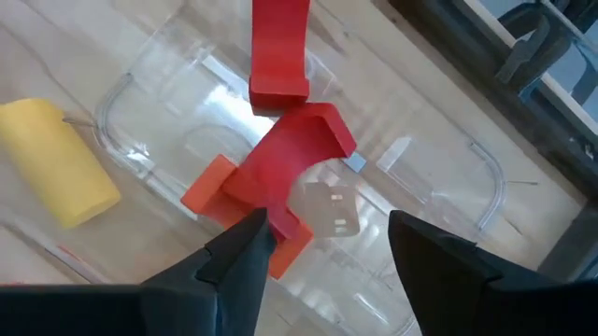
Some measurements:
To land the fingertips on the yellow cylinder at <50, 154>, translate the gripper 13.0 cm to the left, 1.2 cm up and 3.9 cm forward.
